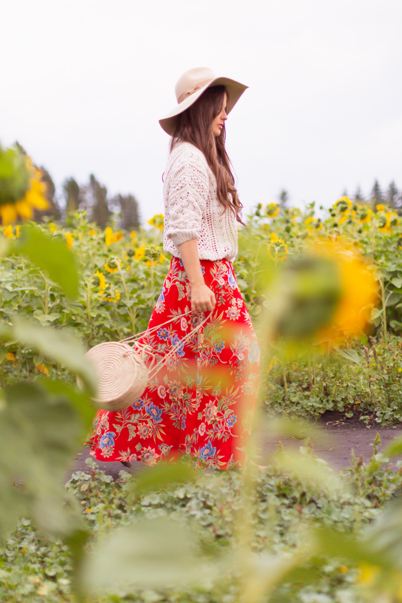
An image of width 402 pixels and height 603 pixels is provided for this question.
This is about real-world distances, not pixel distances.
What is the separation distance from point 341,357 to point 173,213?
34.8 inches

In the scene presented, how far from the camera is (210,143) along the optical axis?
209cm

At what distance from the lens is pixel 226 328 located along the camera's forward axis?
1.87 meters

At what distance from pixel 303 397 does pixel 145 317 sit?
1.15 m

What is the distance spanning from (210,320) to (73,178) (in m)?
38.7

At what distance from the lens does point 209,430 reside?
2.07 m

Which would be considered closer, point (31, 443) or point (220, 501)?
point (31, 443)

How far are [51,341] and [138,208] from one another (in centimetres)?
4266

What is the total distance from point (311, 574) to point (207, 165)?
1.81 metres

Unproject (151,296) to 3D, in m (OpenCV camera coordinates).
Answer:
(-0.31, -0.03, 3.23)

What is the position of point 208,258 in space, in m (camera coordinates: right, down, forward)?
(0.03, -0.17, 2.06)

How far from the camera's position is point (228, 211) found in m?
2.13

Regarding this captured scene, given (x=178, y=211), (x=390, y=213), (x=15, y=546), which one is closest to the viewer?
(x=15, y=546)

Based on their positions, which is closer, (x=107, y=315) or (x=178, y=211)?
(x=178, y=211)

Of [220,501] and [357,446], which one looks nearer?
[220,501]

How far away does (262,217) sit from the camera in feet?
12.2

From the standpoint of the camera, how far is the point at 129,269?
3.71m

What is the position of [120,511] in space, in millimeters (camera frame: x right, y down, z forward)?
(-271, 704, 1705)

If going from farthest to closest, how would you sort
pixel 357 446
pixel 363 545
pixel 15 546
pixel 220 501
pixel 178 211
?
pixel 357 446, pixel 178 211, pixel 15 546, pixel 220 501, pixel 363 545

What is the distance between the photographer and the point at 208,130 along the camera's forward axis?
209 cm

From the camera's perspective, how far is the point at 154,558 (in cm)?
33

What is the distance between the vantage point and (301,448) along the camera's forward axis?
4.56 feet

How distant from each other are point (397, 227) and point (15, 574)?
3.42 m
